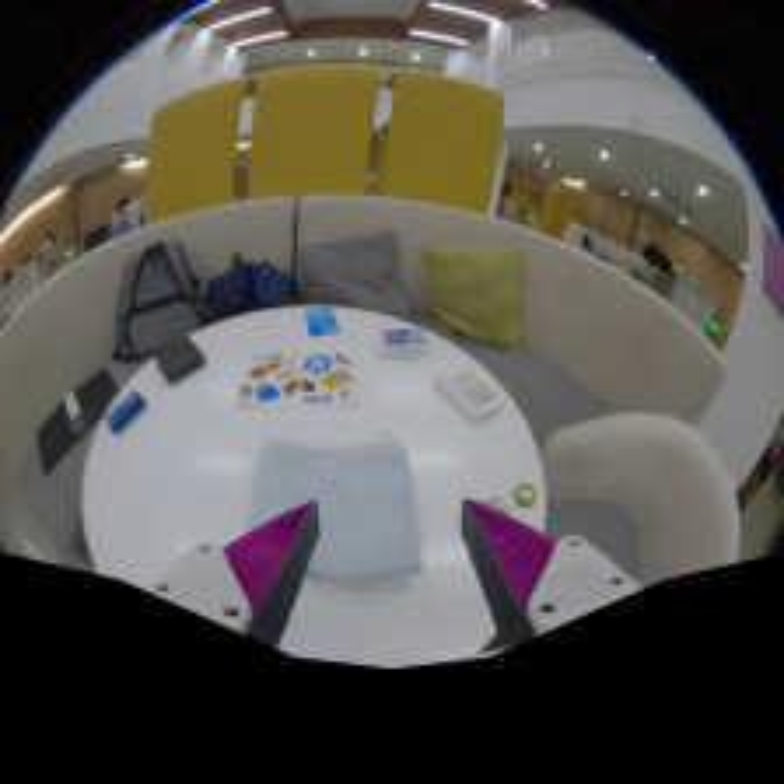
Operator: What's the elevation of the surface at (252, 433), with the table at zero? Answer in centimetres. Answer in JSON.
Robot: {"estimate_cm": 0.0}
